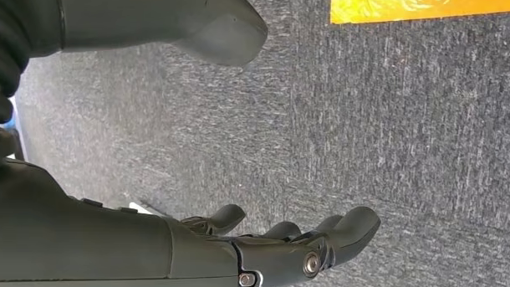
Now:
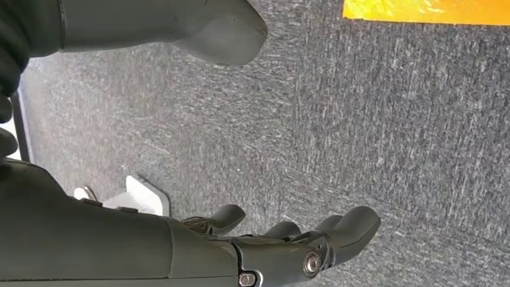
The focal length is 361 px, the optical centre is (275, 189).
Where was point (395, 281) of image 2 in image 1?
[409, 282]
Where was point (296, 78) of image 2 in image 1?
[290, 87]
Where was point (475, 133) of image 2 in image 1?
[473, 122]
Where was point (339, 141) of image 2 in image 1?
[338, 146]
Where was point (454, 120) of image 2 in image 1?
[451, 111]
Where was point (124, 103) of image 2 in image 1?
[123, 131]
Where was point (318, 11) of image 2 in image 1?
[306, 20]
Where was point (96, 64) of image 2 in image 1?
[93, 96]
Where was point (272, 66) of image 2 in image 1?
[265, 79]
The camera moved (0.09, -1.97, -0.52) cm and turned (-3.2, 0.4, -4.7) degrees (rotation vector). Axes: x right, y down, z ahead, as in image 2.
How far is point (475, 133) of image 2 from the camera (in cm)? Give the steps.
Same point in image 1: (473, 122)
Lens distortion: small
Corrected for the turn = (473, 122) rotated by (3.2, -0.4, 4.7) degrees = (478, 118)
Disparity in y = 118 - 133 = -15 px
Pixels from centre = 118 - 189 = -71 px
Depth = (focal length * move down - pixels from centre * move ahead) / disparity = (361 * (-1.97) - (-71) * (-0.52)) / (-15) = (-711.17 - 36.92) / (-15) = -748.09 / (-15) = 49.9 cm
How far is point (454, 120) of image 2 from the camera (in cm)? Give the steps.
Same point in image 1: (451, 111)
Lens distortion: small
Corrected for the turn = (451, 111) rotated by (3.2, -0.4, 4.7) degrees = (457, 105)
Disparity in y = 105 - 120 = -15 px
Pixels from centre = 105 - 189 = -84 px
Depth = (focal length * move down - pixels from centre * move ahead) / disparity = (361 * (-1.97) - (-84) * (-0.52)) / (-15) = (-711.17 - 43.68) / (-15) = -754.85 / (-15) = 50.3 cm
